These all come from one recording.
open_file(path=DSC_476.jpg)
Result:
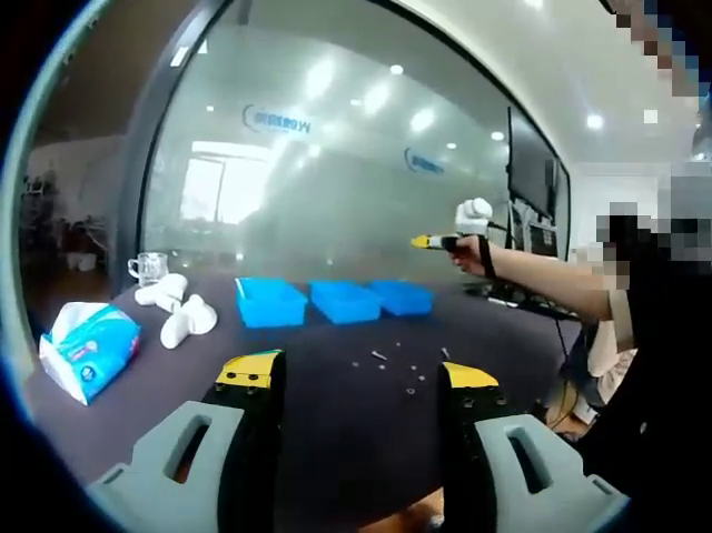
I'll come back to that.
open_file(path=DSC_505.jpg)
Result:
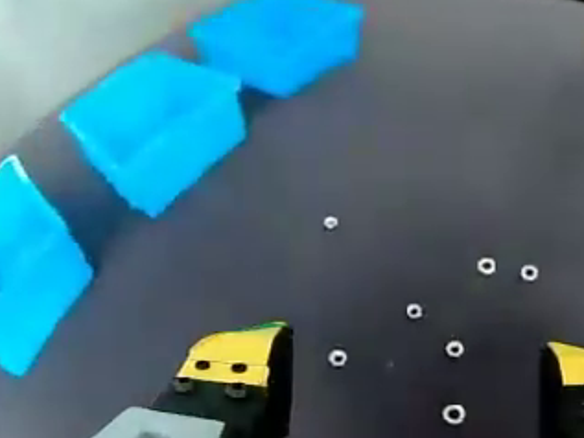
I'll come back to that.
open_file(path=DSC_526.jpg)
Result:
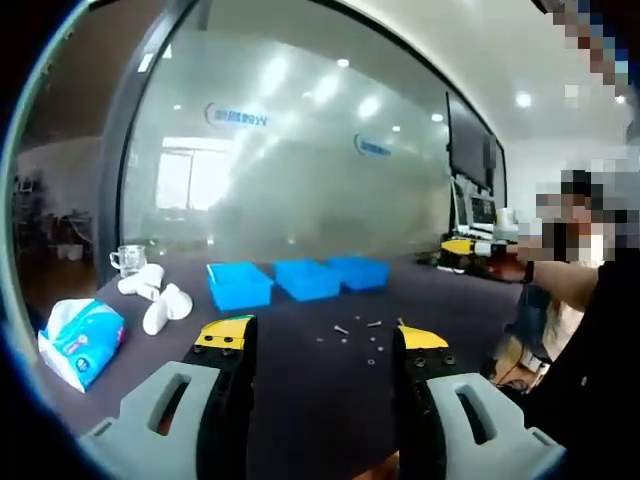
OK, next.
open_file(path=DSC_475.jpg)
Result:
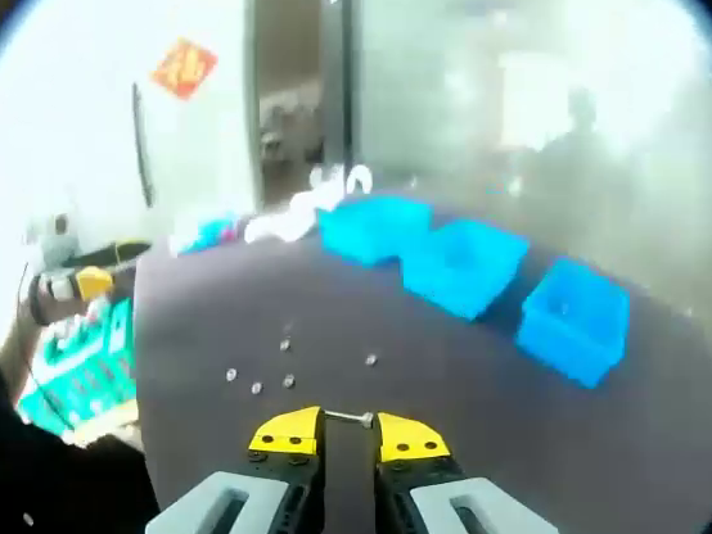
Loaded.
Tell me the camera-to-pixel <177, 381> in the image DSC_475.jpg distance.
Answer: 21.3 cm.
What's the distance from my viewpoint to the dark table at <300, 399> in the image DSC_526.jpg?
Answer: 17.1 cm.
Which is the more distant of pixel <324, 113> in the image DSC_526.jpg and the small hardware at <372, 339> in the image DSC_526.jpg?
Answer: Pixel <324, 113> in the image DSC_526.jpg.
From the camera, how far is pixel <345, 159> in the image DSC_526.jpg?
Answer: 88.8 cm.
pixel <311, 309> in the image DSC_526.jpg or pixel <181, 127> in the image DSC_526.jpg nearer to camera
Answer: Pixel <311, 309> in the image DSC_526.jpg.
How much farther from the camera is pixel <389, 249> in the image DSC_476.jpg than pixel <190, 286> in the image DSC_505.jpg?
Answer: 69.0 cm.
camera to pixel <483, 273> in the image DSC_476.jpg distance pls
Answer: 43.5 cm.
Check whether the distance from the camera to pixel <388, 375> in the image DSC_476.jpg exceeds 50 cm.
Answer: No.
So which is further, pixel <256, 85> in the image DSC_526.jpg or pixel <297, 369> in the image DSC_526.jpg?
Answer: Pixel <256, 85> in the image DSC_526.jpg.
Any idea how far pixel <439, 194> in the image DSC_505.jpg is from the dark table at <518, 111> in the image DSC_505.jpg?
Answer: 12.4 cm.
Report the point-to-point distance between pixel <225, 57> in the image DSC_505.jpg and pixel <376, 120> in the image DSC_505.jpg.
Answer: 18.7 cm.
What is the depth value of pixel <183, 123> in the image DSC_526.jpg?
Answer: 53.2 cm.
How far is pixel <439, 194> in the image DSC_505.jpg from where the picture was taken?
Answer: 24.5 cm.
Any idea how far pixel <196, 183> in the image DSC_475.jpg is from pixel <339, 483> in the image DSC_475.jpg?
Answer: 172.6 cm.
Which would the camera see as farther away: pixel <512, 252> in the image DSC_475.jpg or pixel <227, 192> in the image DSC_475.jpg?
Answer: Pixel <227, 192> in the image DSC_475.jpg.
